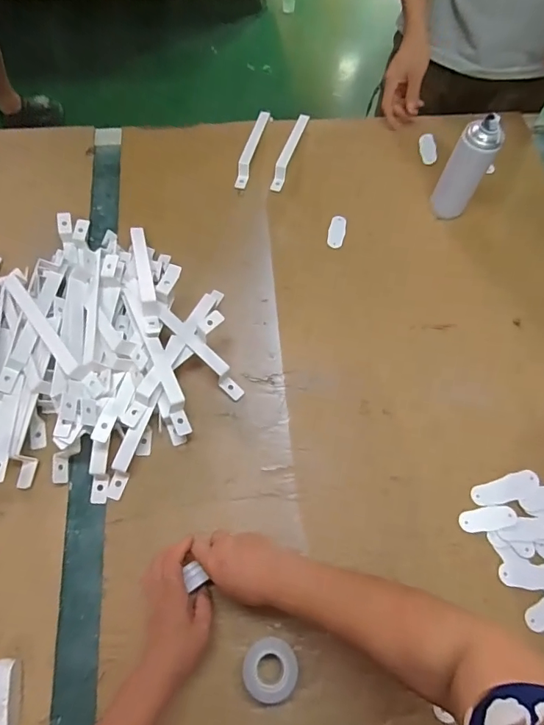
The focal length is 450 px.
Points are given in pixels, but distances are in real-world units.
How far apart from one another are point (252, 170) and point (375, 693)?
84.5cm

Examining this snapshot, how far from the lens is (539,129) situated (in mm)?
1015

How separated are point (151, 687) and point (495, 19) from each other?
1.201 meters

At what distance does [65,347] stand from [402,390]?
0.489 metres

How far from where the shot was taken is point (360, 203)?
0.849m

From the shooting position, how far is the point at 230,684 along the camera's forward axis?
502 millimetres

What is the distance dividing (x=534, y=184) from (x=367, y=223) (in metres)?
0.373

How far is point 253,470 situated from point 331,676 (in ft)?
0.838

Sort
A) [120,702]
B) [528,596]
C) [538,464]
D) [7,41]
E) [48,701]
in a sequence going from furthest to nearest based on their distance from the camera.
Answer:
[7,41]
[538,464]
[528,596]
[48,701]
[120,702]

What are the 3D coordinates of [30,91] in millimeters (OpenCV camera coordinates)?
(-1094, -1227, 2033)

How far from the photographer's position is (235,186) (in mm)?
857

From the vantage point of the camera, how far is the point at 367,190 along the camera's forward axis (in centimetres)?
86.1

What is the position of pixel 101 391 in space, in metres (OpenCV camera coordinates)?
(-0.232, 0.039, 0.608)

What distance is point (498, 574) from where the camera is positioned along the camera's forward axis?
57.2 centimetres

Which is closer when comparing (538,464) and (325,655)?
(325,655)

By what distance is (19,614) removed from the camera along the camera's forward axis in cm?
53.9

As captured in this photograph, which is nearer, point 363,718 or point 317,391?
point 363,718

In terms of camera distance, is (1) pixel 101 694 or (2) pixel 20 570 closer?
(1) pixel 101 694

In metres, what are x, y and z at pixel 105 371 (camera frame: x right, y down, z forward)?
(-0.227, 0.013, 0.613)

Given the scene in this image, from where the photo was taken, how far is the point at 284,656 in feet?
1.595

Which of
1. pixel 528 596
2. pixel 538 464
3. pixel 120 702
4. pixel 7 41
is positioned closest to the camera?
pixel 120 702

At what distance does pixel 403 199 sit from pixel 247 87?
2.132 metres

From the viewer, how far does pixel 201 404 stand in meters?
0.658
